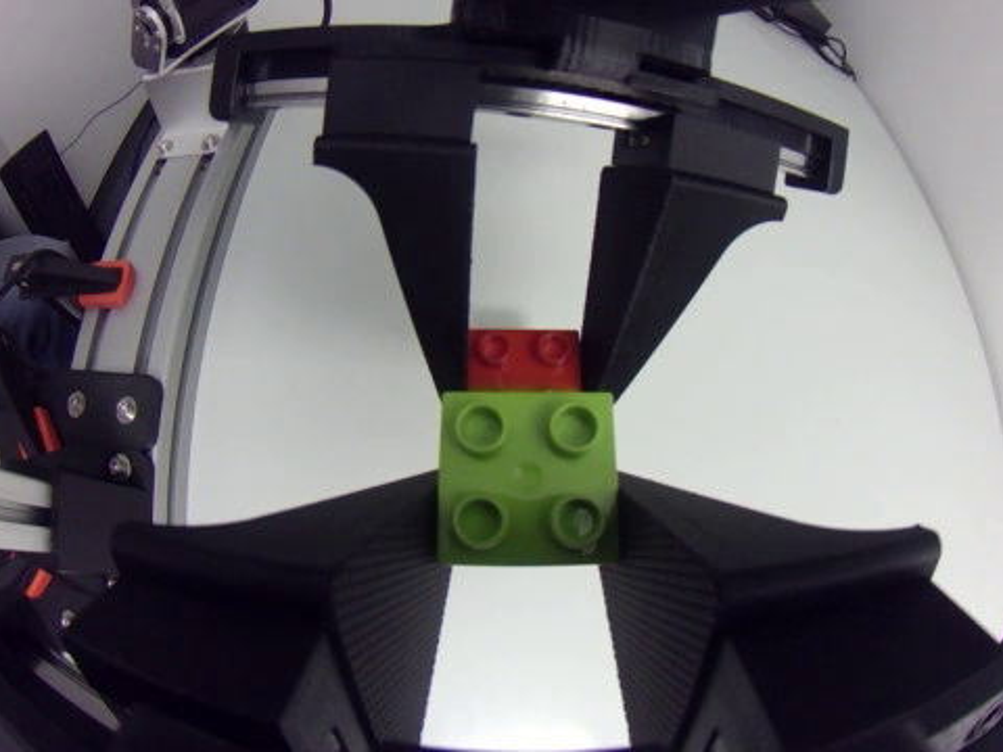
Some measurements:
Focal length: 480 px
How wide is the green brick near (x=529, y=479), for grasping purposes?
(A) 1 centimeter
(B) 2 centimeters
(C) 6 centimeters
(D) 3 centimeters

D

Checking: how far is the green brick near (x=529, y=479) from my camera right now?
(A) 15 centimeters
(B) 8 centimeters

B

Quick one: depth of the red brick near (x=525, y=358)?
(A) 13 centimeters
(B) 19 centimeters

A

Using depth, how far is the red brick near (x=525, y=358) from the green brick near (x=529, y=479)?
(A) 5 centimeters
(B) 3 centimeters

A

